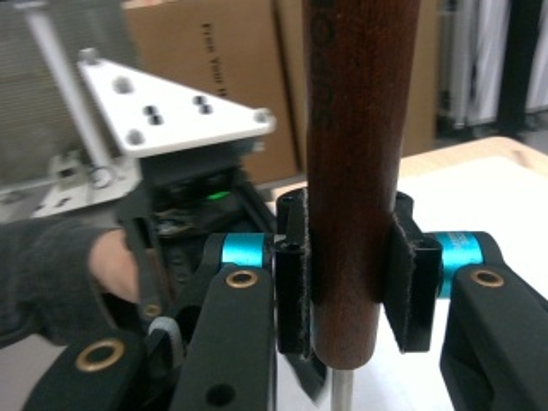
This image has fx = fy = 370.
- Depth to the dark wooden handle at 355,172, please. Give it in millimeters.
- Roughly 75 millimeters from the viewpoint.
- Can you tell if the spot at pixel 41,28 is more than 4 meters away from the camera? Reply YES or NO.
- NO
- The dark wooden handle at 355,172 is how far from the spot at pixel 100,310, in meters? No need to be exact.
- About 0.29 meters.
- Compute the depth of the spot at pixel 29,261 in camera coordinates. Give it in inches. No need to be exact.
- Depth: 12 inches.
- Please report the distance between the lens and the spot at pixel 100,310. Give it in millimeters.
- Approximately 305 millimeters.
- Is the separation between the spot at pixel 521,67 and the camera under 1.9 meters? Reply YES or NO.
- YES
